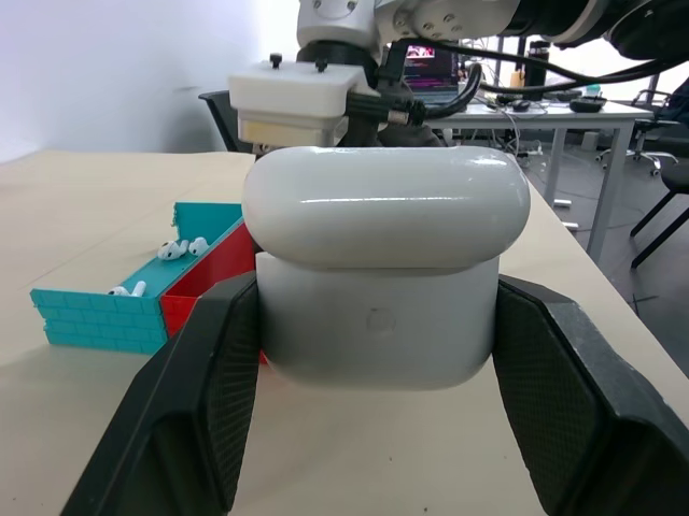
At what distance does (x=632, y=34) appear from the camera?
257 mm

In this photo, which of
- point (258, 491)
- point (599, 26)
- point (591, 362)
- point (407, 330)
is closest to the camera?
point (591, 362)

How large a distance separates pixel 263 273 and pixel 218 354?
0.082 ft

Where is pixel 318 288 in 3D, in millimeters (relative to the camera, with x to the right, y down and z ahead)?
(-4, 6, 82)

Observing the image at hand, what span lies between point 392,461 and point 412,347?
0.104m

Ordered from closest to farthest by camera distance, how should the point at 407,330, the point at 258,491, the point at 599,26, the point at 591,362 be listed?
the point at 591,362
the point at 407,330
the point at 258,491
the point at 599,26

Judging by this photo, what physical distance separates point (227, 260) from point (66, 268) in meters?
0.160

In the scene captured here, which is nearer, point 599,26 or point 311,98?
point 311,98

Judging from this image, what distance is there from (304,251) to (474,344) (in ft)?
0.131

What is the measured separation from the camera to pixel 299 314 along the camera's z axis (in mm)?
84

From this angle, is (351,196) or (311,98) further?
(311,98)

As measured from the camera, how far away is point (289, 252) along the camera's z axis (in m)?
0.077

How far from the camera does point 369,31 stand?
23.1 cm

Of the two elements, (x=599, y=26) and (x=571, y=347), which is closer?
(x=571, y=347)

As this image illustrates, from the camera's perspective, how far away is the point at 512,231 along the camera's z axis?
7.5cm

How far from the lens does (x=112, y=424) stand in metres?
0.061

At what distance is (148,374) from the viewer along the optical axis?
0.065 m

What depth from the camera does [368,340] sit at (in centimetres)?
8.4

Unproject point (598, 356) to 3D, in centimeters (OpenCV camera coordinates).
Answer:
(3.9, 1.5, 6.3)

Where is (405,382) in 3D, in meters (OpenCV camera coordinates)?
(0.013, 0.025, 0.086)

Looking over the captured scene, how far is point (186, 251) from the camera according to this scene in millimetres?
360

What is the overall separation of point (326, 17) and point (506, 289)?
0.194m

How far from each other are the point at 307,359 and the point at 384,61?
0.219 metres
